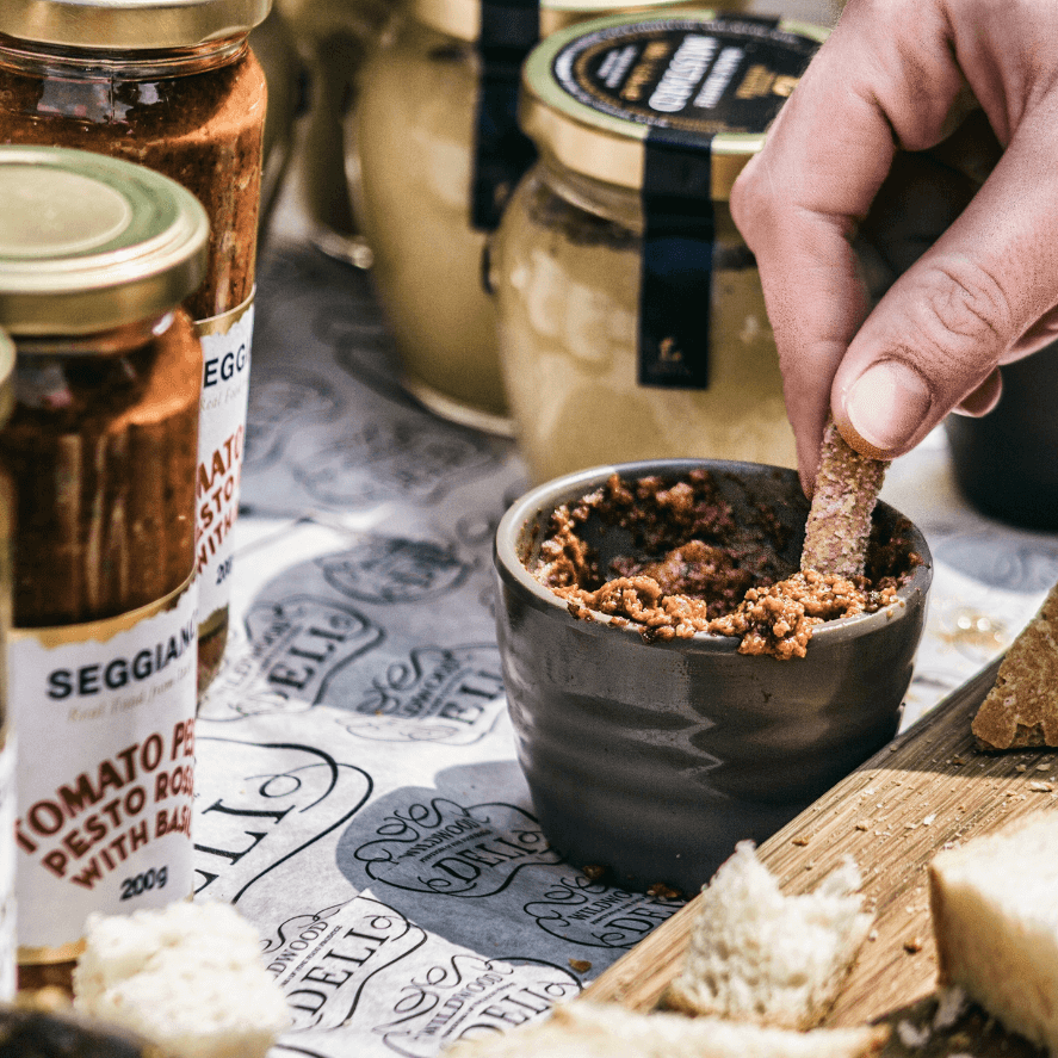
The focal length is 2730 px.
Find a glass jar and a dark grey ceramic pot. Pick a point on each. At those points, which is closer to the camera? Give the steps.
Glass jar: pixel (76, 501), depth ≈ 38.8 cm
Dark grey ceramic pot: pixel (690, 701), depth ≈ 46.2 cm
Compare the depths: 38.8 < 46.2
Closer: glass jar
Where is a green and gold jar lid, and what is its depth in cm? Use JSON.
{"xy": [29, 233], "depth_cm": 39.1}
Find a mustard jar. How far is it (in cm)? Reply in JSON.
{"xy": [642, 245], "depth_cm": 56.8}
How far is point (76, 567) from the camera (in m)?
0.39
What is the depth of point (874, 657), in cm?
47.2
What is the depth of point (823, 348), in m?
0.52
